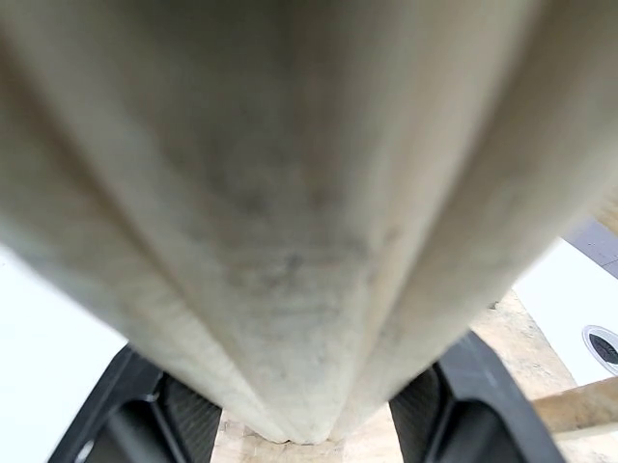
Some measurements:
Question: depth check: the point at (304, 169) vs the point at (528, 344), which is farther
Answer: The point at (528, 344).

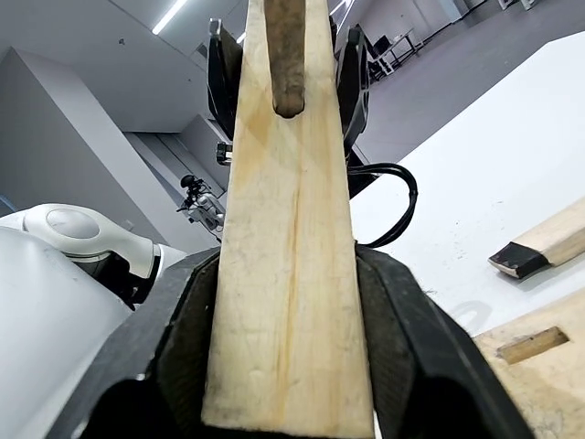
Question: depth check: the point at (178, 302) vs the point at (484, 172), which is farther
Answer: The point at (484, 172).

